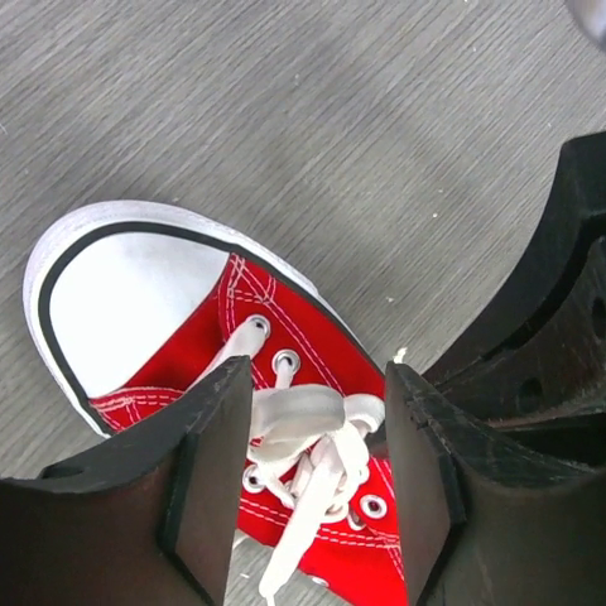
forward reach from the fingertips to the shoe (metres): 0.035
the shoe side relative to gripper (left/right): left
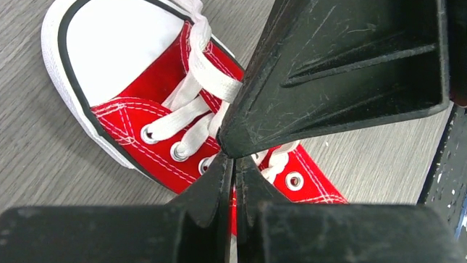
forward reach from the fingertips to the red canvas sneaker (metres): 0.032
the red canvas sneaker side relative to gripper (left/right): left
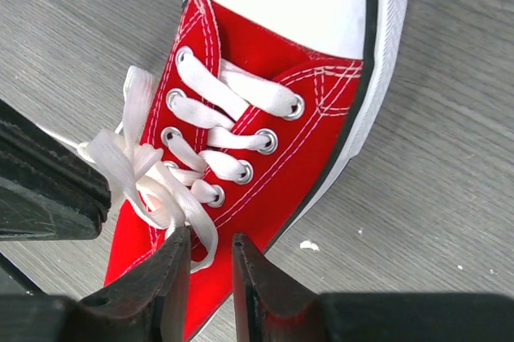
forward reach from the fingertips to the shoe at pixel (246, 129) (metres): 0.026
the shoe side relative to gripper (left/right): right
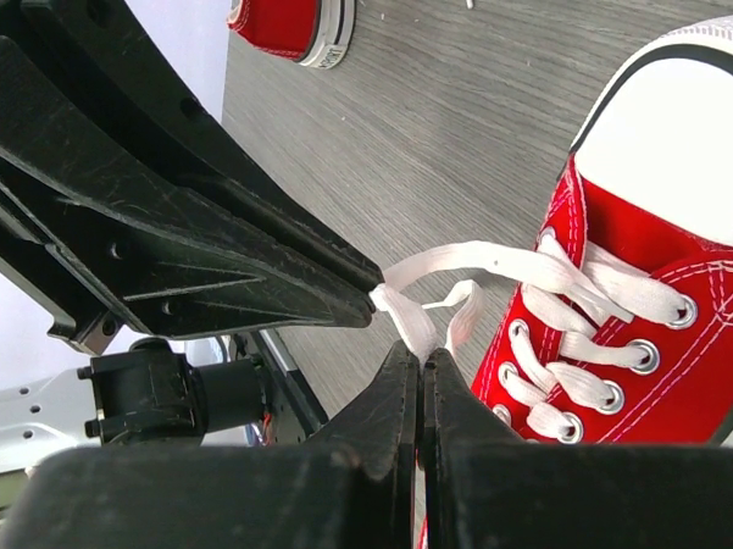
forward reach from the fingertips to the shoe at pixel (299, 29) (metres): 0.248
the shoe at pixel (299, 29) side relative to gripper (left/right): left
